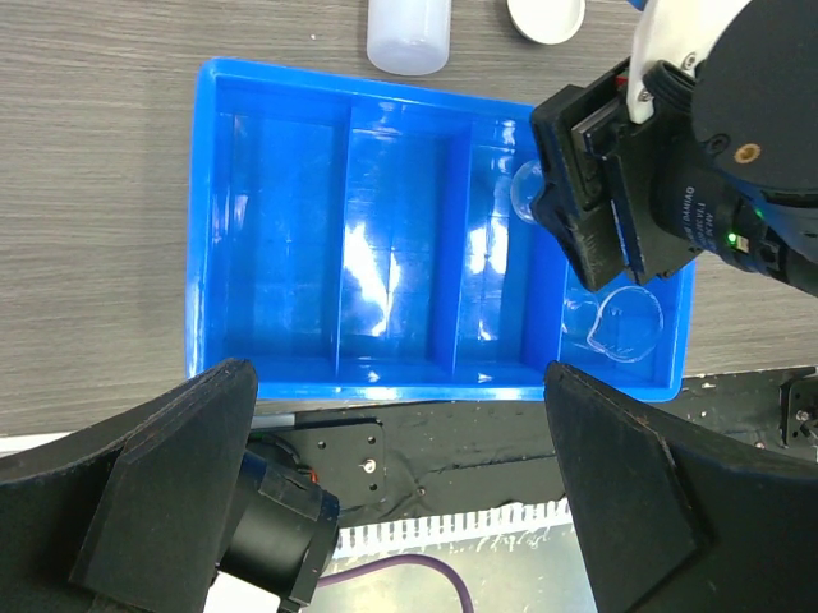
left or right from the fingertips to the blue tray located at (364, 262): Left.
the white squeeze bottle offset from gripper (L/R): Right: 0.3 cm.
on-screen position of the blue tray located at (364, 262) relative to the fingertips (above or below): Above.
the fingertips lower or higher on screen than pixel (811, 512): Higher.
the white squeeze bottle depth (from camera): 33.5 cm.
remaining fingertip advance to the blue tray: 19.9 cm.
